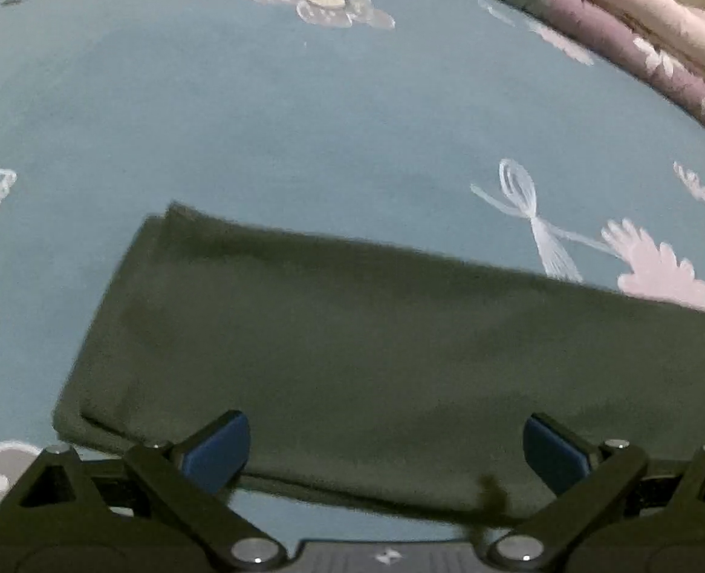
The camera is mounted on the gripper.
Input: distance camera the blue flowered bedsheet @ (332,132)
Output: 28.2 cm
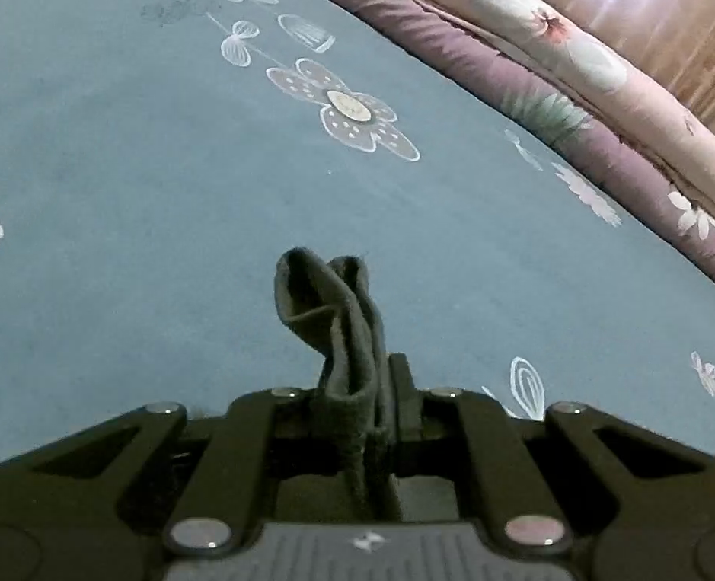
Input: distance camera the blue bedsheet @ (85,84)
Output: 34.8 cm
